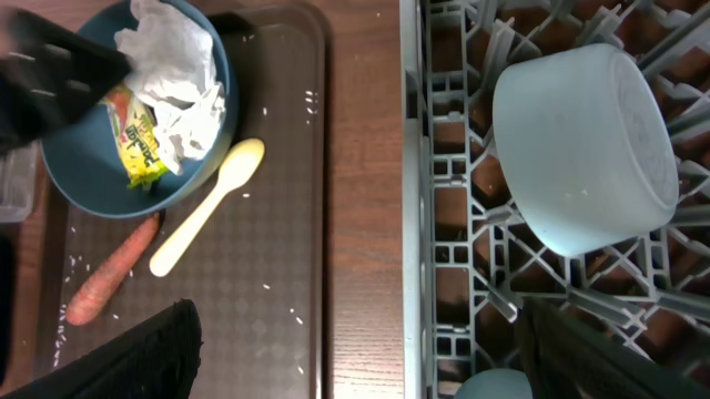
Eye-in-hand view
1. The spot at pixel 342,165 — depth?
Depth: 0.314 m.
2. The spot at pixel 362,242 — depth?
Depth: 0.303 m.
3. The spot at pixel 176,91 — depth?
Depth: 0.307 m.
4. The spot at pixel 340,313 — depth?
Depth: 0.301 m.
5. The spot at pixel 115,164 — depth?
Depth: 0.358 m.
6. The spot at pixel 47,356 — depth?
Depth: 0.357 m.
